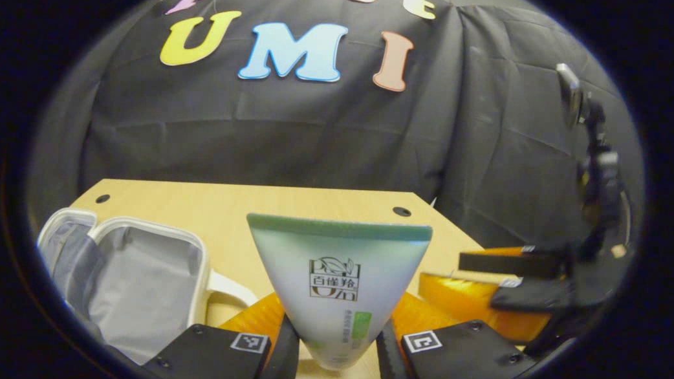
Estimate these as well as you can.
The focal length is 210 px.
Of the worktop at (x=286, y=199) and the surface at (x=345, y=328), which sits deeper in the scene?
I think the worktop at (x=286, y=199).
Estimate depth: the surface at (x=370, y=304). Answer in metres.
Around 0.074 metres.
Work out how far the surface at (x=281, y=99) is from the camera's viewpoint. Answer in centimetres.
Roughly 77.1 centimetres.
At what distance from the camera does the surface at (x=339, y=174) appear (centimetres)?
That's 95.5 centimetres.
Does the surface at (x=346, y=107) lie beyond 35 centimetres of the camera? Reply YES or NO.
YES
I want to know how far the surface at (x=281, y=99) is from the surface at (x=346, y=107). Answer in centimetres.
Around 28.0 centimetres, point to point.
